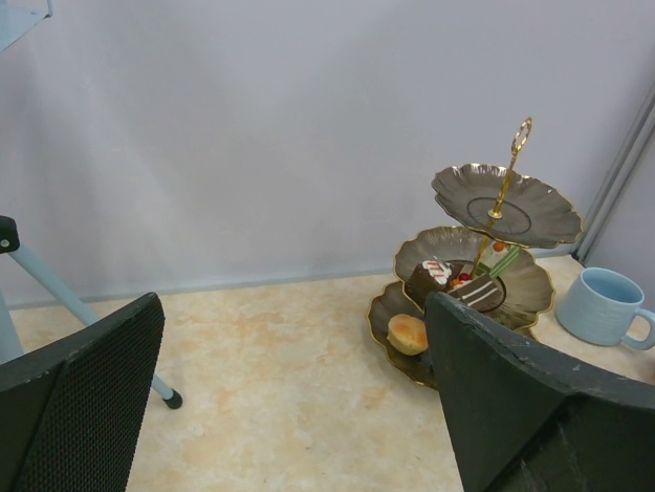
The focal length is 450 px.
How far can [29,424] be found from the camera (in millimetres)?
71

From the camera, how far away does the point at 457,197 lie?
0.566 meters

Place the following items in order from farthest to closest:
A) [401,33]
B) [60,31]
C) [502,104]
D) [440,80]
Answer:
[502,104], [440,80], [401,33], [60,31]

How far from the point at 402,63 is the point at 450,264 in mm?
297

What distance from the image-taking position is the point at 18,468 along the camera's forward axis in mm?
68

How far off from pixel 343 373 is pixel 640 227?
65.3 cm

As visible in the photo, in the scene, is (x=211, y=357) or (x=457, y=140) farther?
(x=457, y=140)

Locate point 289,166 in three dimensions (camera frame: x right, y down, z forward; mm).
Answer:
(-60, -123, 699)

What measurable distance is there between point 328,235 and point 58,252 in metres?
0.434

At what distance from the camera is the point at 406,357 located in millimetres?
639

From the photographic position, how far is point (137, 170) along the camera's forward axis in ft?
2.068

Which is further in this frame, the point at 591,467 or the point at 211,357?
the point at 211,357

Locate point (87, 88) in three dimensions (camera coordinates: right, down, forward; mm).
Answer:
(-307, -201, 552)

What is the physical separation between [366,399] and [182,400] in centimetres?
23.7

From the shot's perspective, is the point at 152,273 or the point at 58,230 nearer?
the point at 58,230

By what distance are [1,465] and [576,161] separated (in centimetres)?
96.7

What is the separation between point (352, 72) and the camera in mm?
647

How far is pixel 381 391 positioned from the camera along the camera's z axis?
2.015 ft

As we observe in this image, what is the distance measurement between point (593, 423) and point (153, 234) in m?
0.699

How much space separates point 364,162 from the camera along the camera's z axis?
28.87 inches

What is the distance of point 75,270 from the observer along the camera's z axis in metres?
0.685

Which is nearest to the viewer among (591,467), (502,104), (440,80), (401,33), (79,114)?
(591,467)

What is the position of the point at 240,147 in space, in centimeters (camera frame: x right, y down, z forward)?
(-12.9, -14.5, 65.8)
